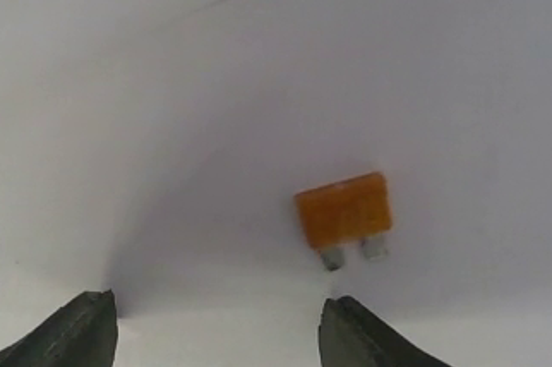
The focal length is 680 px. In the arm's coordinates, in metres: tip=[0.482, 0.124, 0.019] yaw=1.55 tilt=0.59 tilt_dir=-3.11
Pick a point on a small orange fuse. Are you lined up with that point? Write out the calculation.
Small orange fuse: at (340, 213)
Going straight down, the gripper lands at: (205, 302)
Offset right in the picture: about 0.030 m
Offset up in the picture: about 0.022 m
Picture right, in the arm's axes = (cos(yaw), sin(yaw)) = (cos(1.55), sin(1.55)) = (0.021, 1.000)
Picture up, in the arm's axes = (-sin(yaw), cos(yaw)) = (-1.000, 0.021)
Move = offset right * picture right + offset up * picture up = 0.030 * (0.021, 1.000) + 0.022 * (-1.000, 0.021) = (-0.021, 0.030) m
Goal = tip + move = (0.482, 0.124) + (-0.021, 0.030) = (0.461, 0.154) m
Distance to move = sqrt((-0.021)^2 + 0.030^2) = 0.037 m
Lined up (within 0.02 m)? 0.037 >= 0.02, so no
